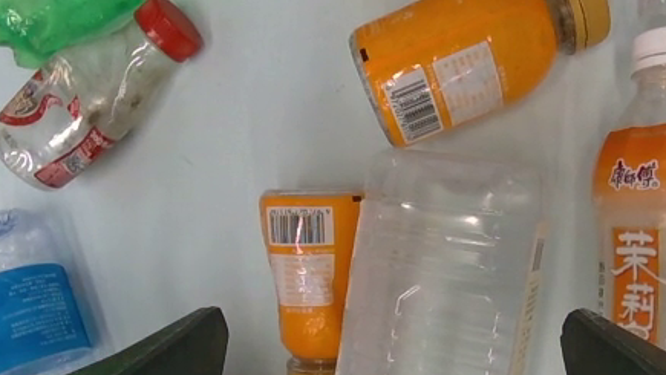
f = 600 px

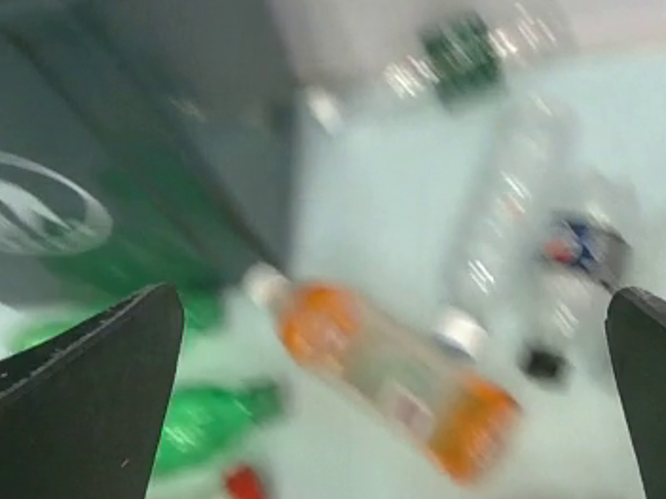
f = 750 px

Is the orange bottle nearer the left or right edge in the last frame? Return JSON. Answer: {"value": "right"}
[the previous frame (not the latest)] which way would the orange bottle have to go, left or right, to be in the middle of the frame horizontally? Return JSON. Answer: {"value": "left"}
